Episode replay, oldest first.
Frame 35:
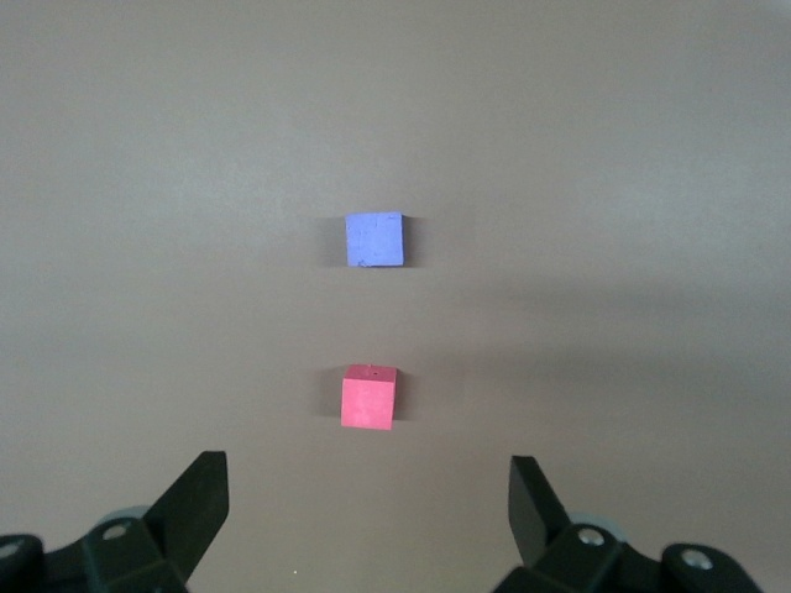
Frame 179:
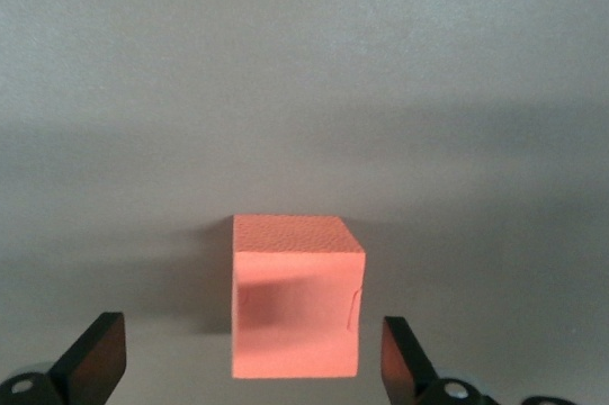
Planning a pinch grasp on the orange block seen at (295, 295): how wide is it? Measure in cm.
5.7
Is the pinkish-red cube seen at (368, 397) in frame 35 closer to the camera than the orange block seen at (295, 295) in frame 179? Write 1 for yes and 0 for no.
0
